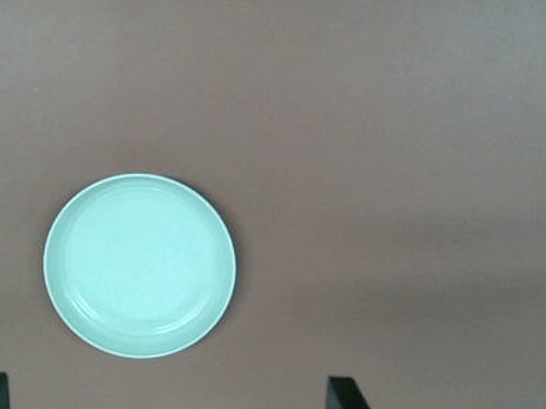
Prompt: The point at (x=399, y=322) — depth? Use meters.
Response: 0.611

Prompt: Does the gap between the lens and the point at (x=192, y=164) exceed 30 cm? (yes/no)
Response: Yes

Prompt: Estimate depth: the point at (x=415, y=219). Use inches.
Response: 23.3

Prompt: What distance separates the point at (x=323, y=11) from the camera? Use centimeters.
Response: 54.2

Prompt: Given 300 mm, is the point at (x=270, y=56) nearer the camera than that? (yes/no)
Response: No

